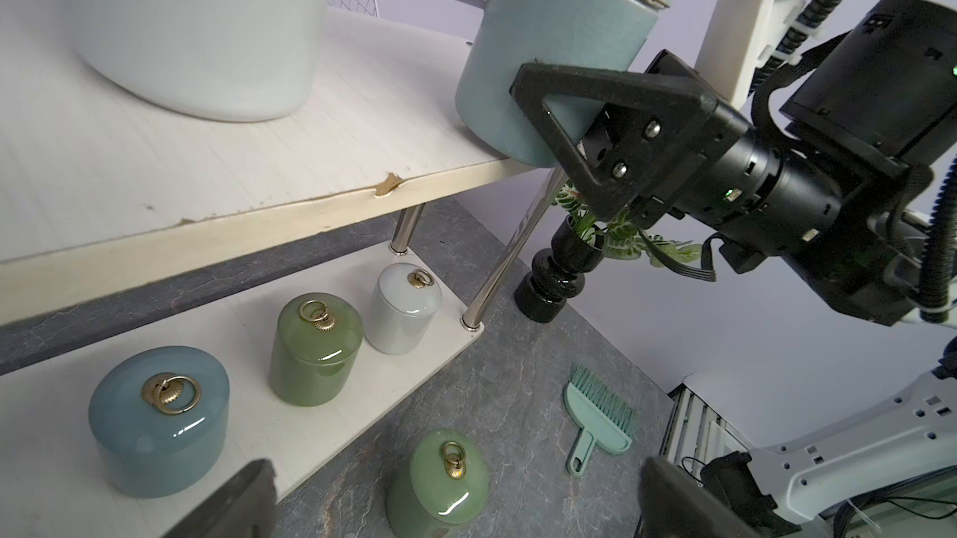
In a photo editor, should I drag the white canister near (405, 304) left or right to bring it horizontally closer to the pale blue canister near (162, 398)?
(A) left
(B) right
(A)
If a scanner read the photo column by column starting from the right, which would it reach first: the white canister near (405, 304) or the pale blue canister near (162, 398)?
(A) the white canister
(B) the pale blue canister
(A)
